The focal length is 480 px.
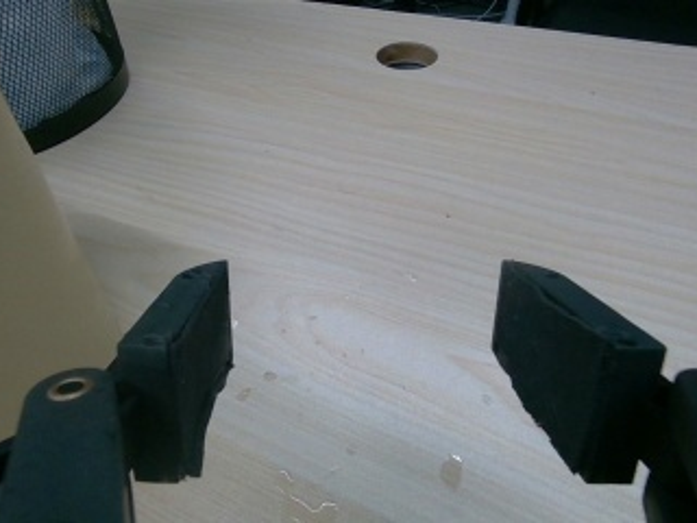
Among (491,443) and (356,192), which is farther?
(356,192)

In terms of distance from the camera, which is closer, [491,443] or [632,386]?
[632,386]

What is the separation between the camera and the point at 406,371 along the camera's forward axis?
7.83 inches

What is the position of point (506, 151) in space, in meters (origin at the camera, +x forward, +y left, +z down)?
(0.297, -0.097, -0.068)

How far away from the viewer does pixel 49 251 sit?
147 millimetres

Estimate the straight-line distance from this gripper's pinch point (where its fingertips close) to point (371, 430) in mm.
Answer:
91

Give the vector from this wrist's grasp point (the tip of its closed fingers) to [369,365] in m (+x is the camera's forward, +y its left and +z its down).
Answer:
(0.088, -0.006, 0.037)

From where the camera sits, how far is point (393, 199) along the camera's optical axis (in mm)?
270

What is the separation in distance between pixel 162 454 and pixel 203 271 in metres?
0.036

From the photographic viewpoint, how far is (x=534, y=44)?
39.1 cm

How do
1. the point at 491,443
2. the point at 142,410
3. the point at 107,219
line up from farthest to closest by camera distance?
the point at 107,219
the point at 491,443
the point at 142,410

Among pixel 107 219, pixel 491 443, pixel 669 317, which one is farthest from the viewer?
pixel 107 219

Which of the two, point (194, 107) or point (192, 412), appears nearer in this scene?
point (192, 412)

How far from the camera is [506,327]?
0.098 meters

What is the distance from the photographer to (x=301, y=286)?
0.229 metres

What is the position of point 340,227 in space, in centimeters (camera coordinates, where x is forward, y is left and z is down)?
(25.5, 0.4, -1.8)

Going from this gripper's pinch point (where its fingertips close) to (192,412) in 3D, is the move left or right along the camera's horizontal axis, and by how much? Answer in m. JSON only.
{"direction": "left", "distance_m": 0.028}

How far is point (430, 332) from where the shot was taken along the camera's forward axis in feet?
0.693

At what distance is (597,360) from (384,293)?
0.512 feet

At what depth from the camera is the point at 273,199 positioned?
10.71 inches

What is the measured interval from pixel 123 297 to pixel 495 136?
24.1 centimetres

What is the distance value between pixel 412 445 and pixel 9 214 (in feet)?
0.504

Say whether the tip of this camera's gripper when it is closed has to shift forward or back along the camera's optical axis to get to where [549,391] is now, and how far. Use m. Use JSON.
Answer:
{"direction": "back", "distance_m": 0.030}

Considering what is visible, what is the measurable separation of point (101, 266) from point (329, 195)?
12.9 cm

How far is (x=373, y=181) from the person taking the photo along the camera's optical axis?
0.280 m

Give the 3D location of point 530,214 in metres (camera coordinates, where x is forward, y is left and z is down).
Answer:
(0.260, -0.097, -0.025)
